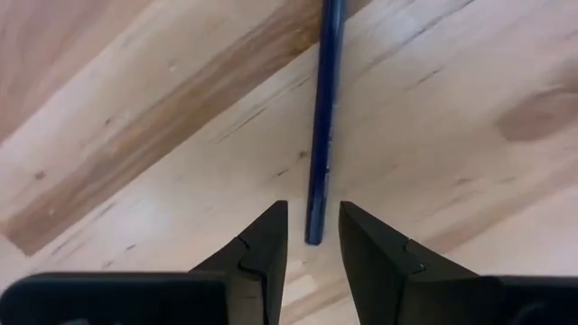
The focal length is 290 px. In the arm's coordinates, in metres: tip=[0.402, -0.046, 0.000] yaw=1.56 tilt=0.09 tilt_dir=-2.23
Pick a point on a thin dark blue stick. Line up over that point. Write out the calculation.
Thin dark blue stick: at (326, 54)
Where the gripper would land: (317, 209)
Gap right in the image ≈ 0.001 m
Gap up in the image ≈ 0.057 m
Image right, in the arm's axes = (cos(yaw), sin(yaw)) = (cos(1.56), sin(1.56)) = (0.011, 1.000)
Image up, in the arm's axes = (-sin(yaw), cos(yaw)) = (-1.000, 0.011)
Move = gap right · image right + gap up · image up = 0.001 · (0.011, 1.000) + 0.057 · (-1.000, 0.011) = (-0.057, 0.002) m
New position = tip + move = (0.402, -0.046) + (-0.057, 0.002) = (0.345, -0.044) m
Distance to move = √((-0.057)² + 0.002²) = 0.057 m
Lined up to begin with (within 0.02 m)? 0.057 ≥ 0.02, so no
